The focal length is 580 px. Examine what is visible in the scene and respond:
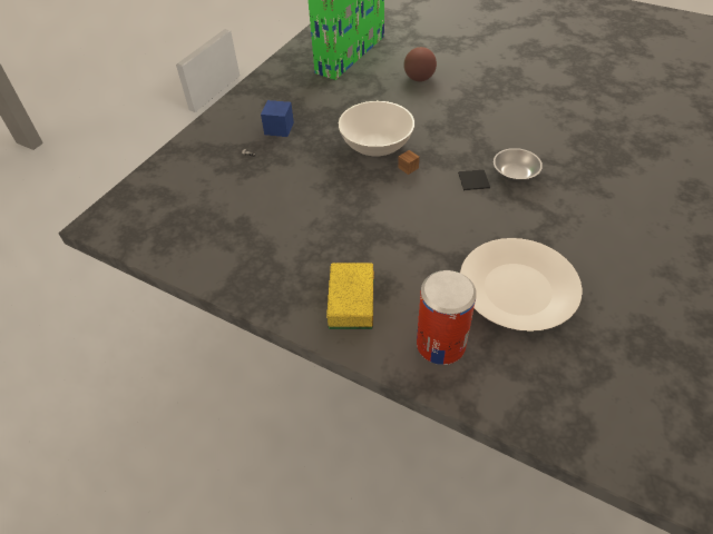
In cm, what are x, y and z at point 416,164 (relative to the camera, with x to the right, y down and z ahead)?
(10.4, -17.9, 101.6)

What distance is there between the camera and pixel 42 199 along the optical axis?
205.4cm

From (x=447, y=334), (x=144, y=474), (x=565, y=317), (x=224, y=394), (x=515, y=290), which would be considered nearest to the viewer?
(x=447, y=334)

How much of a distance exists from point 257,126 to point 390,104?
0.849 feet

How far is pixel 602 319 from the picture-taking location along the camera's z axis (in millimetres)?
809

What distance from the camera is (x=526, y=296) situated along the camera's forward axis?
83.4cm

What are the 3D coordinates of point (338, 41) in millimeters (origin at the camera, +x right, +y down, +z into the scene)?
(-37, -453, 1172)

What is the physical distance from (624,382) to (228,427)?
101.7 cm

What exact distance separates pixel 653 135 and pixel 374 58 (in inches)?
22.98

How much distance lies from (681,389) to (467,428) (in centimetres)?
27.7

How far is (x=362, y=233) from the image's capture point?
931 mm

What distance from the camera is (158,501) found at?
4.455 ft

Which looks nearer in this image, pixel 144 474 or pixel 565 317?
pixel 565 317

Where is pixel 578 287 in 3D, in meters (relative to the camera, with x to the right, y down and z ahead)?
(0.312, 0.029, 0.821)

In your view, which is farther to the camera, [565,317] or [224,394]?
[224,394]

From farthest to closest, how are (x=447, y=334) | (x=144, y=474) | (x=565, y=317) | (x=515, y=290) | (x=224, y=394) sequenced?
(x=224, y=394) > (x=144, y=474) > (x=515, y=290) > (x=565, y=317) > (x=447, y=334)

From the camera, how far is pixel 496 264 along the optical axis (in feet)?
2.862

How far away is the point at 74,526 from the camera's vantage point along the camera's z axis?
4.351 feet

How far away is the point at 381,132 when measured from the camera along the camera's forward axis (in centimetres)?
109.2

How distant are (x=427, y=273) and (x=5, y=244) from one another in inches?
64.46

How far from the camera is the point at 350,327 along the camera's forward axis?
80.7 cm

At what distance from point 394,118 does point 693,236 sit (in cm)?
53.6
